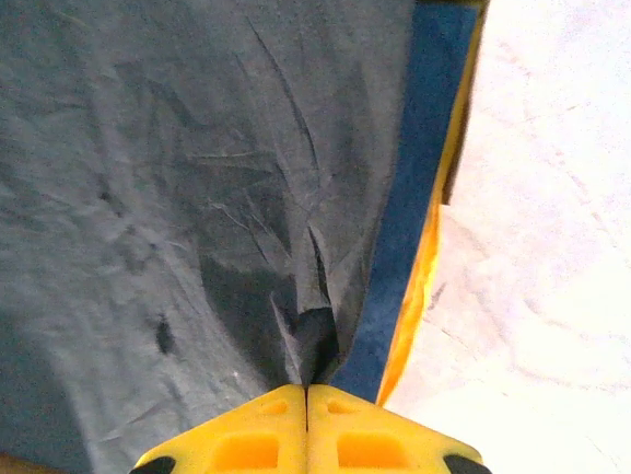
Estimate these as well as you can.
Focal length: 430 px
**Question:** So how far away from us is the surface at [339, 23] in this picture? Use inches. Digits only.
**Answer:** 5.9

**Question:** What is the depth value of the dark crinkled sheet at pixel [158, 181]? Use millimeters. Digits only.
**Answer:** 173

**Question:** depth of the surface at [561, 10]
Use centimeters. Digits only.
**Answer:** 17.9

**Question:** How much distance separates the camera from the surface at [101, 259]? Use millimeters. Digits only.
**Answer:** 179

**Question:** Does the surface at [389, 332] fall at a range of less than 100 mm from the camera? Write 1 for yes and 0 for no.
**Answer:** 0

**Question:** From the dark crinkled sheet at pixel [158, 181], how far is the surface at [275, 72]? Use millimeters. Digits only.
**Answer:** 63

